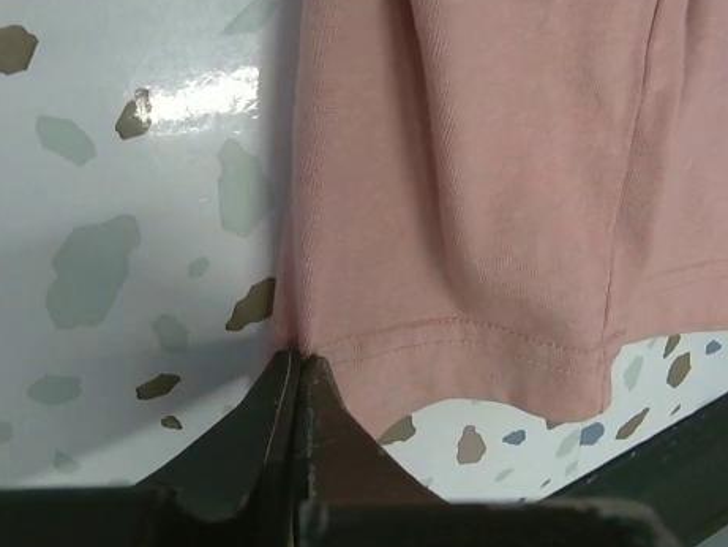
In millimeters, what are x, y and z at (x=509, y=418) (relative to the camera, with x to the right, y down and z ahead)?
(52, 52, 223)

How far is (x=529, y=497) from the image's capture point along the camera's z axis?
0.255m

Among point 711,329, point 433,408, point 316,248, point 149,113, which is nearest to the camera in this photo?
point 149,113

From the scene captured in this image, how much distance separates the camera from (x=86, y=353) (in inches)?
5.20

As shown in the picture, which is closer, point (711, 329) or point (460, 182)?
point (460, 182)

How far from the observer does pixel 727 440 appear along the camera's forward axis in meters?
0.321

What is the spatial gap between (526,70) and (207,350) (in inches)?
3.96

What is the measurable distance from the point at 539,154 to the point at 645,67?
0.132 feet

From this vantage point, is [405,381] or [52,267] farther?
[405,381]

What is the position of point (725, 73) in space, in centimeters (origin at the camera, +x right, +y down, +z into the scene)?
(10.7, -5.9, 18.5)

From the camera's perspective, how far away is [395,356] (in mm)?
168

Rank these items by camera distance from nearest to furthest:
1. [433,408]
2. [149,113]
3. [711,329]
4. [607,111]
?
[149,113] → [607,111] → [433,408] → [711,329]

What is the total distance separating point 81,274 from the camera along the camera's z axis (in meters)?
0.124

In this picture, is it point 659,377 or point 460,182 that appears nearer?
point 460,182

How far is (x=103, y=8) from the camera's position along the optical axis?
105 millimetres

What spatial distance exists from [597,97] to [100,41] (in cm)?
11.9

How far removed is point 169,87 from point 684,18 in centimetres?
13.5

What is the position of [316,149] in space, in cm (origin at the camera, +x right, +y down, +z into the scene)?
(-1.0, -2.6, 13.0)

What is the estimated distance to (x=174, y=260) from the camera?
133 millimetres

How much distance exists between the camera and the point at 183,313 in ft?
0.459

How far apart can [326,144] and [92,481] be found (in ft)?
0.326

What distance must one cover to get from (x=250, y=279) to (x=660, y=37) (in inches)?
4.85

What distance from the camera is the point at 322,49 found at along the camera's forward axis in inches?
4.82
